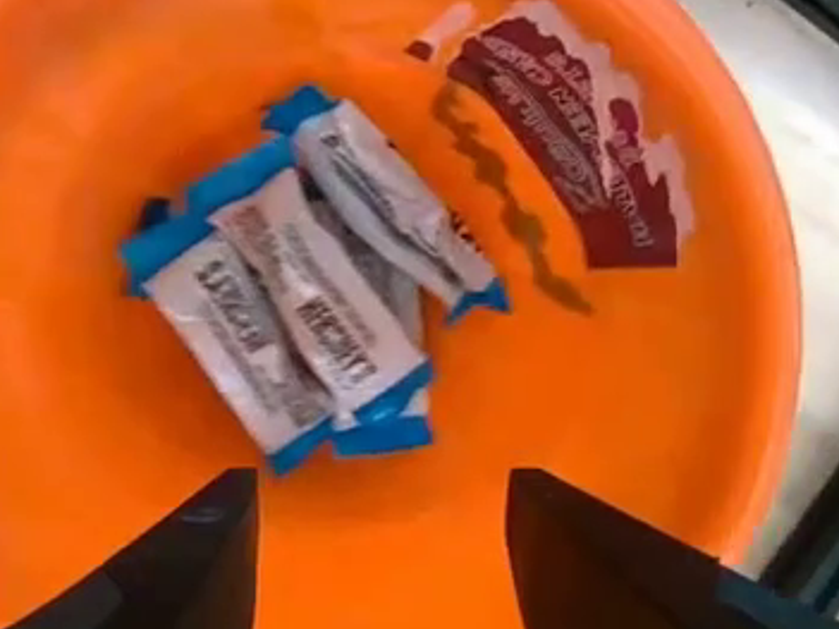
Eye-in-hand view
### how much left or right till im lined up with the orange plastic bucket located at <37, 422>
left 7.7 centimetres

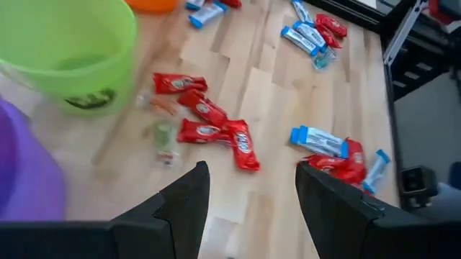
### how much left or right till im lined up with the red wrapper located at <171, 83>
left 10.7 centimetres

